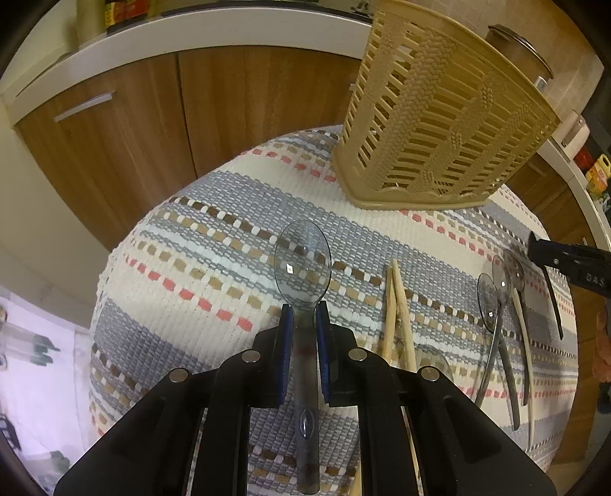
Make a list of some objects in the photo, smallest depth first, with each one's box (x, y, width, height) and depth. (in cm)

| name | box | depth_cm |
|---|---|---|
| wooden chopstick | [392, 259, 25, 113] | 12.6 |
| wooden chopstick | [381, 267, 16, 97] | 13.1 |
| metal spoon | [274, 220, 57, 274] | 14.4 |
| metal spoon | [475, 256, 45, 174] | 15.6 |
| wooden cabinet | [179, 46, 181, 130] | 26.2 |

